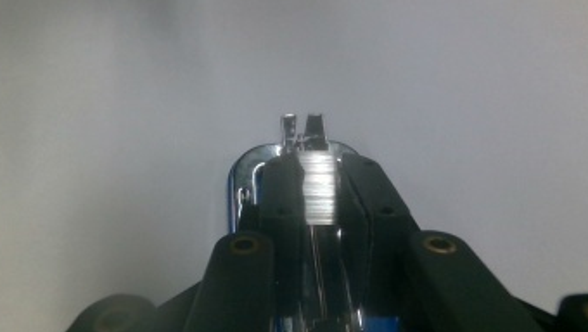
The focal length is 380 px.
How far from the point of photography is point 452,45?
0.668 feet

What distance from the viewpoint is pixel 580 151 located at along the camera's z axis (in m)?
0.174

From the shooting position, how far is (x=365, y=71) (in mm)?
192

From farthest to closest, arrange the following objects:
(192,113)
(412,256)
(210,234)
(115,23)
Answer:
(115,23) → (192,113) → (210,234) → (412,256)

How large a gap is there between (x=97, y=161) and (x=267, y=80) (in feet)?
0.285

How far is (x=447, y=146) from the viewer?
0.173 metres

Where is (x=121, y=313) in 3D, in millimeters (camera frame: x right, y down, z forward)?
(-27, 23, 57)

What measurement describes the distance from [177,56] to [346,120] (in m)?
0.094

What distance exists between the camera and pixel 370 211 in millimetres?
75

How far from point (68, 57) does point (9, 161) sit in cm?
6.2

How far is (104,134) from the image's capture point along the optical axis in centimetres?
16.8

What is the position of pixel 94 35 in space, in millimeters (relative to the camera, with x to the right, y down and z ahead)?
(-107, -70, 198)

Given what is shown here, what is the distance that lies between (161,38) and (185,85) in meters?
0.036

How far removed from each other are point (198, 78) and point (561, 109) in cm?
17.9

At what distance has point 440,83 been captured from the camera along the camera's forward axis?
7.49 inches

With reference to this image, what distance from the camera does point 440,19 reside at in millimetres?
213

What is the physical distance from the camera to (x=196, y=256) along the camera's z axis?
14.4cm

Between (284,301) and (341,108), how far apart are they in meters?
0.120

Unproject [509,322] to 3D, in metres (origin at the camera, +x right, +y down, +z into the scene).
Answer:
(0.029, 0.021, 0.051)

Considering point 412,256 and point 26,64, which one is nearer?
point 412,256

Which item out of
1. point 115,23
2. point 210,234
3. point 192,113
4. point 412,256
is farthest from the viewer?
point 115,23

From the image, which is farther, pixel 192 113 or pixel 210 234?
pixel 192 113

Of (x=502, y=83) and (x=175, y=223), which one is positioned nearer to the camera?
(x=175, y=223)
